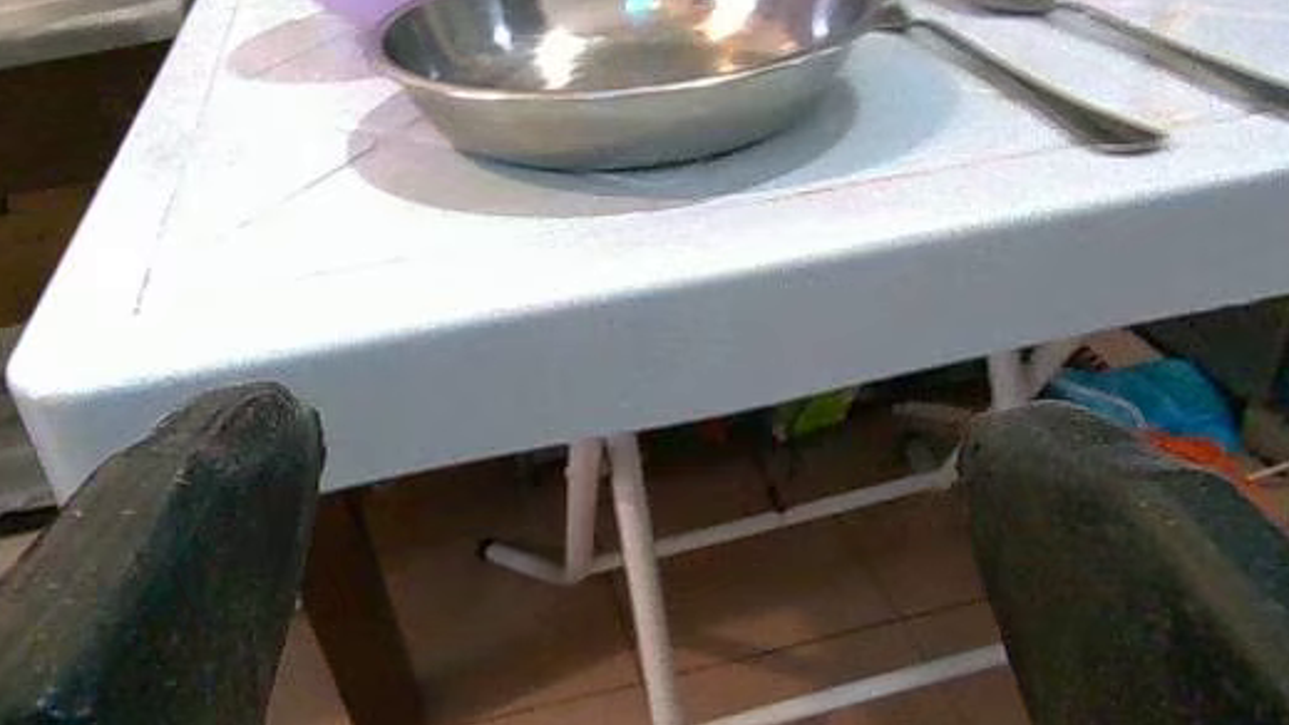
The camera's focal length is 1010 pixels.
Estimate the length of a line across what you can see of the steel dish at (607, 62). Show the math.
Actual size ≈ 12.6 cm
Edges: (395, 80), (853, 42)
Apparent size = √((853 - 395)² + (80 - 42)²) = 460 px
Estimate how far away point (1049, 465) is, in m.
0.09
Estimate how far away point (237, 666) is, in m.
0.08
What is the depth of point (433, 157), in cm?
31.0
